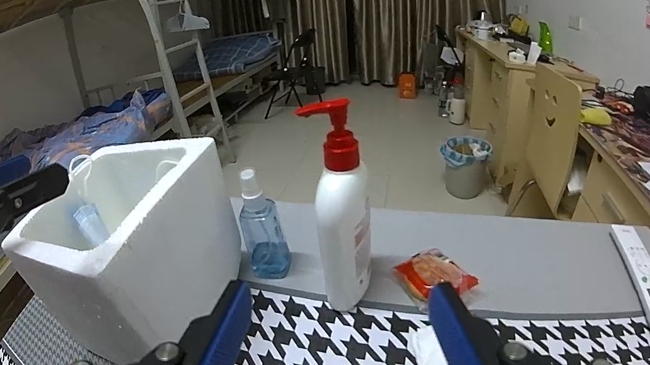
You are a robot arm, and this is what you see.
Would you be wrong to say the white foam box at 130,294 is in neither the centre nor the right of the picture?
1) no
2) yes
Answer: 1) no
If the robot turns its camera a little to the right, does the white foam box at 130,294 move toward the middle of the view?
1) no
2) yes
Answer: 1) no
